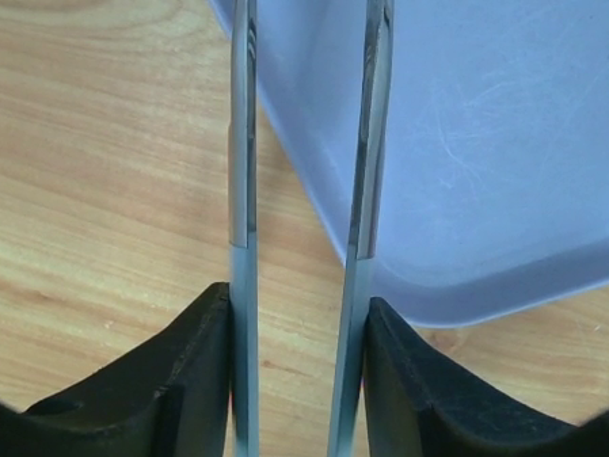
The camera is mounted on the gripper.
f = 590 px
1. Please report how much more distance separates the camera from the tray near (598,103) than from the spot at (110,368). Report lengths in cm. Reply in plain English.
The tray near (598,103) sits 8.0 centimeters further back.
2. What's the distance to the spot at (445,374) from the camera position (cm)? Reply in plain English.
Roughly 9.2 centimeters from the viewpoint.
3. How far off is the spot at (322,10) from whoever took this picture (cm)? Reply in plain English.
16.3 centimeters from the camera.
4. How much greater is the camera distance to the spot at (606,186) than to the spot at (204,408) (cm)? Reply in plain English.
Looks like 8.7 centimeters.
